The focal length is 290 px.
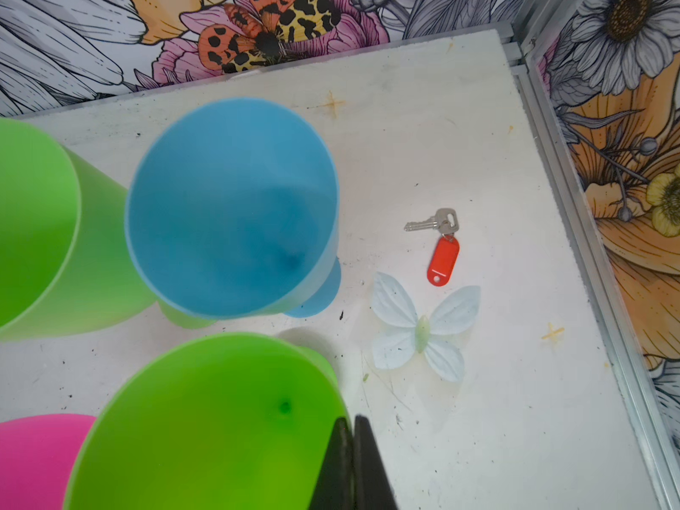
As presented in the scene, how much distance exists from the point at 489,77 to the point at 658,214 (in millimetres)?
209

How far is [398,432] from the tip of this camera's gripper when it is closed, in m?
0.18

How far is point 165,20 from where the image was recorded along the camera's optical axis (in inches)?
11.10

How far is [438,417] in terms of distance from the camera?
0.25 metres

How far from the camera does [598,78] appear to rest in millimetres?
303

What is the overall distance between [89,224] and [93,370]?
0.22 meters

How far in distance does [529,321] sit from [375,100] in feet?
0.85

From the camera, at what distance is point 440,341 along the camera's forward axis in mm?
259

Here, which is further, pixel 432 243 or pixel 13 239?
pixel 432 243

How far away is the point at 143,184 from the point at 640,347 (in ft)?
1.50

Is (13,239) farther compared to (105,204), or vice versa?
(13,239)

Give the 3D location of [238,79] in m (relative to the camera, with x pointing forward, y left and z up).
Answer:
(0.319, 0.108, 0.175)

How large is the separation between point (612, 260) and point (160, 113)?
1.698 ft

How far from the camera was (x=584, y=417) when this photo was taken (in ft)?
0.80

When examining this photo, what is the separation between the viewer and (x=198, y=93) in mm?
316

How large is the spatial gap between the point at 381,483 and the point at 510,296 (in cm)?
25.3

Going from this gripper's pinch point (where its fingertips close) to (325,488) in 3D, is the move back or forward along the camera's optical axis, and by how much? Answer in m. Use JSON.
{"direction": "back", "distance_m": 0.029}

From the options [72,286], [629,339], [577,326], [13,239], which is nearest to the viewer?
[72,286]

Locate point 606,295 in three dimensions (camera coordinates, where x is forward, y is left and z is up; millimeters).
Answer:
(292, -286, -41)

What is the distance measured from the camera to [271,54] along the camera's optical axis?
0.33 metres

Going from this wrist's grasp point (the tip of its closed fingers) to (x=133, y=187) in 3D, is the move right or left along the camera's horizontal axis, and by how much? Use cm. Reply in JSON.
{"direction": "left", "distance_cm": 8.5}

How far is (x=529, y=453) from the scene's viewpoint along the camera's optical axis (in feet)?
0.78

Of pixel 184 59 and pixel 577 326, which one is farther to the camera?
pixel 184 59

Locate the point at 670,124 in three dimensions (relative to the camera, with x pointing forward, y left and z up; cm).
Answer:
(24.7, -29.5, 10.9)

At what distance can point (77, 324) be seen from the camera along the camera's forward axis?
5.10 inches

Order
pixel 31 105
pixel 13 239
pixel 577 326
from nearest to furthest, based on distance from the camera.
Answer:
pixel 13 239 < pixel 577 326 < pixel 31 105

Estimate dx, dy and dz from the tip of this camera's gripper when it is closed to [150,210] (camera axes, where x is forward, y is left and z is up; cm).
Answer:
(3.0, 8.3, 7.1)
